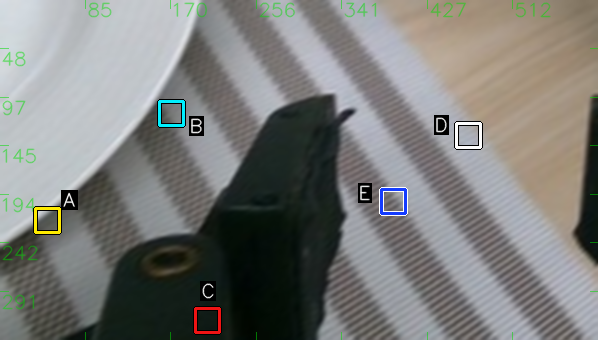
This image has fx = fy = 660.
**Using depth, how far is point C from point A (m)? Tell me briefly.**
Point C and point A are 0.142 m apart.

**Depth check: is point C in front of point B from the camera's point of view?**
yes

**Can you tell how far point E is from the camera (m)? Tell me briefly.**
Looking through the camera, point E is about 0.200 m away.

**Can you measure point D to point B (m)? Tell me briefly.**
Going straight from point D to point B covers 0.094 m.

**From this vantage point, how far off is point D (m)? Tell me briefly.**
Point D sits 0.211 m from the camera.

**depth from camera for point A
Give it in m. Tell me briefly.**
Relative to the camera, point A sits at a depth of 0.195 m.

